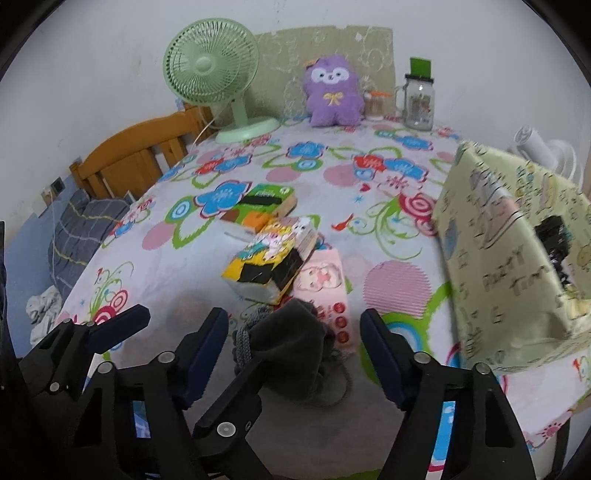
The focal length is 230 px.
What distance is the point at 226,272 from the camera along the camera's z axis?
177 millimetres

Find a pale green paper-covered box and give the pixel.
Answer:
[510,259]

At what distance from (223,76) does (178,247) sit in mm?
366

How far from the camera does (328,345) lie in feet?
0.404

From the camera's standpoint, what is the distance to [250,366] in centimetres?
9.9

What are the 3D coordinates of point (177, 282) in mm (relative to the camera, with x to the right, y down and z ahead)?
(-116, 30, 207)

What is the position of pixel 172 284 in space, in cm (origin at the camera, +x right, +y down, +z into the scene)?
(-12.3, 3.2, 20.6)

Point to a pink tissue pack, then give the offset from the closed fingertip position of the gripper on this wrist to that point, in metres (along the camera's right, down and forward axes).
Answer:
[325,281], offset (0.023, -0.015, 0.043)

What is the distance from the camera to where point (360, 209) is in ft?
0.795

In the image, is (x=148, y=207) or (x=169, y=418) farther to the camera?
(x=148, y=207)

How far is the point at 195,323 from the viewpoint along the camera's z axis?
0.173 m

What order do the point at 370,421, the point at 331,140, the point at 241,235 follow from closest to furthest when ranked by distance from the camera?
the point at 370,421 < the point at 241,235 < the point at 331,140

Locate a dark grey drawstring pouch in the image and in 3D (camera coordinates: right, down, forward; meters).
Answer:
(296, 343), at (0.001, 0.046, 0.109)

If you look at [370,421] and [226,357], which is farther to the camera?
[226,357]

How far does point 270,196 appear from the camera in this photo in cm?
23.7

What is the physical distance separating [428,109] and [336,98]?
0.723 feet

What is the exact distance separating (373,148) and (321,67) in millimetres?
292

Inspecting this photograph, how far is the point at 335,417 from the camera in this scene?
0.111 m

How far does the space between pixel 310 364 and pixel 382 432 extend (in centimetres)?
7.0

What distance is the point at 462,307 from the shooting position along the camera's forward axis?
0.404 ft

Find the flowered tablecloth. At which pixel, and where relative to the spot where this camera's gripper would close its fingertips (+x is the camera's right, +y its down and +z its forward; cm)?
[392,288], offset (7.8, -0.8, 4.0)
